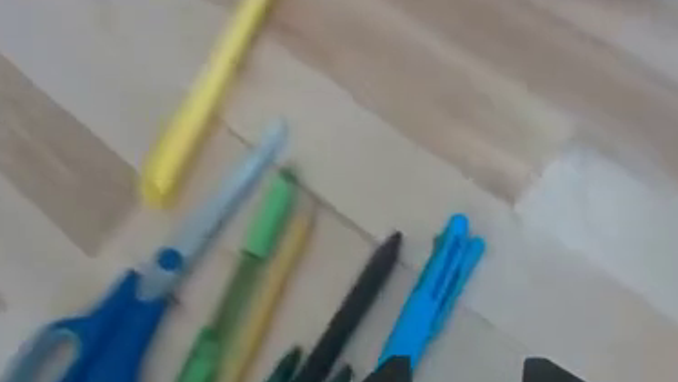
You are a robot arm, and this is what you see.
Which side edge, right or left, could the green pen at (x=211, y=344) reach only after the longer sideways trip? right
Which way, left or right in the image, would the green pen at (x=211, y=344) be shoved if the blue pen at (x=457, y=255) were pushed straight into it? left
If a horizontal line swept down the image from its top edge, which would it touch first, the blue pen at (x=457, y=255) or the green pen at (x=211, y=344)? the blue pen
